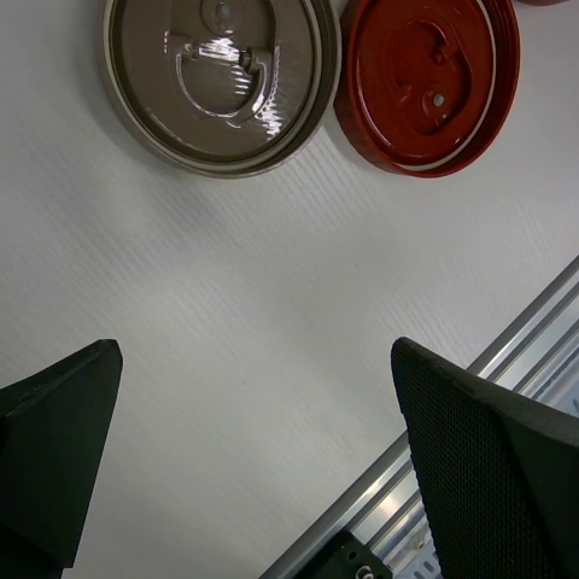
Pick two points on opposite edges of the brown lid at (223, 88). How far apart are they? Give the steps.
Actual size ≈ 11.0 cm
Edge pixels: (107, 88), (334, 88)
Size in pixels = 334 - 107 = 227 px
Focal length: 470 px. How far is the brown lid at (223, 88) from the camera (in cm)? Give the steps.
Distance from the camera = focal length × actual size / size in pixels = 470 × 11.0 / 227 = 22.8 cm
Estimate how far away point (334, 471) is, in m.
0.324
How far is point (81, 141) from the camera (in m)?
0.216
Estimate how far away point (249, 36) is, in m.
0.227
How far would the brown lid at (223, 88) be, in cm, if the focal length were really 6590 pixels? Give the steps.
Distance from the camera = focal length × actual size / size in pixels = 6590 × 11.0 / 227 = 319.3 cm
